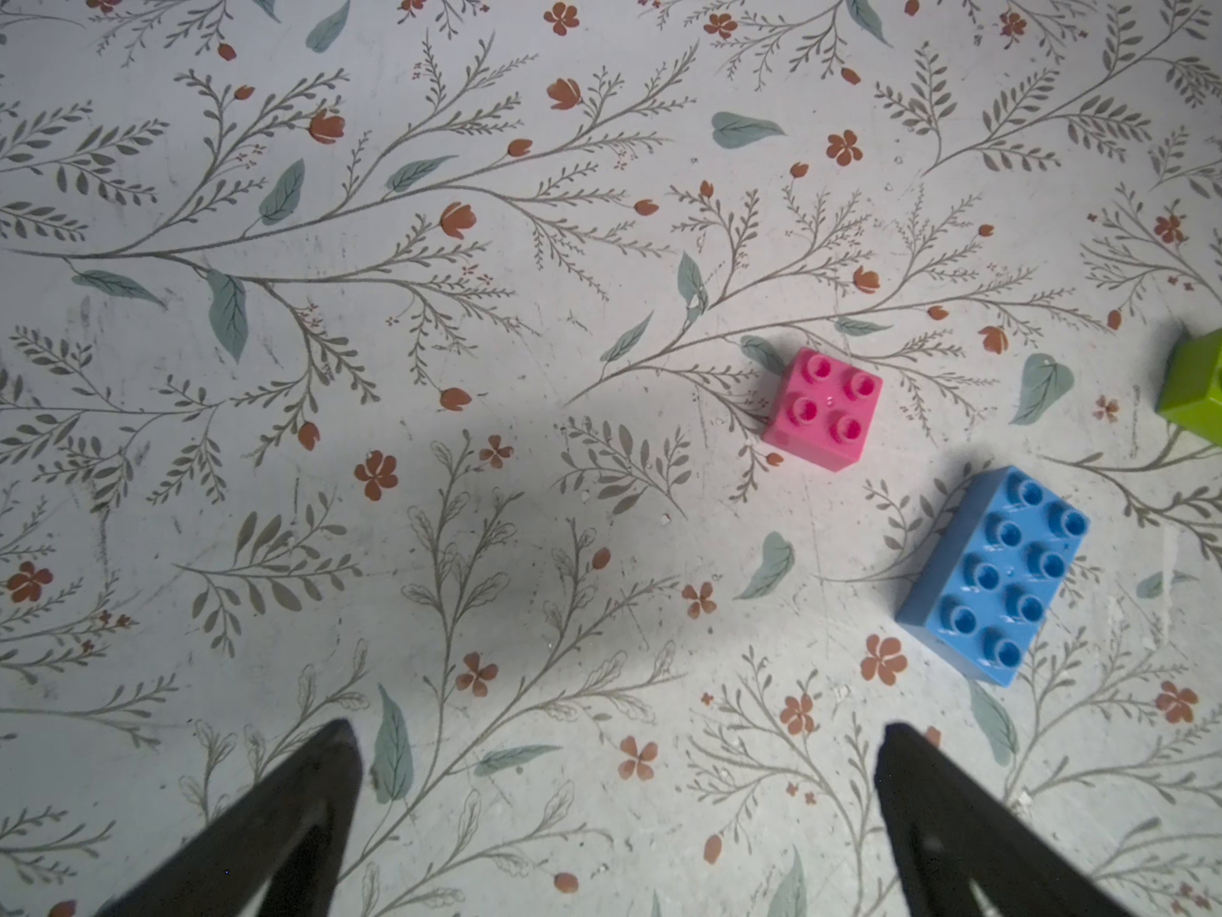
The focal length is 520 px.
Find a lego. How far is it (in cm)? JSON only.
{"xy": [828, 396], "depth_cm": 18.5}
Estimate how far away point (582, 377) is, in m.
0.205
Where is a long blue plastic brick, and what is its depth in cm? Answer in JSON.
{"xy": [975, 609], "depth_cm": 17.0}
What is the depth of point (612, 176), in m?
0.224
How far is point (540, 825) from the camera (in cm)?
17.3
